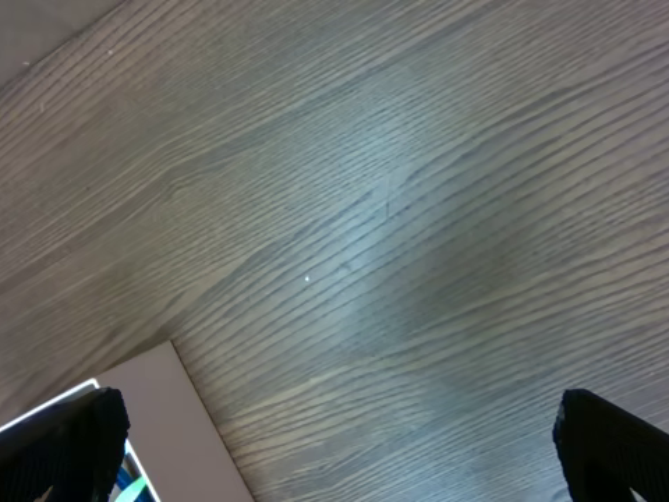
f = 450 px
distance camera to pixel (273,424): 40.1cm
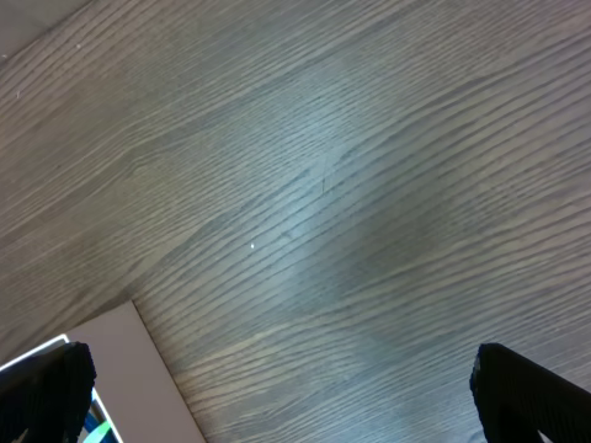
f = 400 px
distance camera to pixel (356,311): 37.7cm
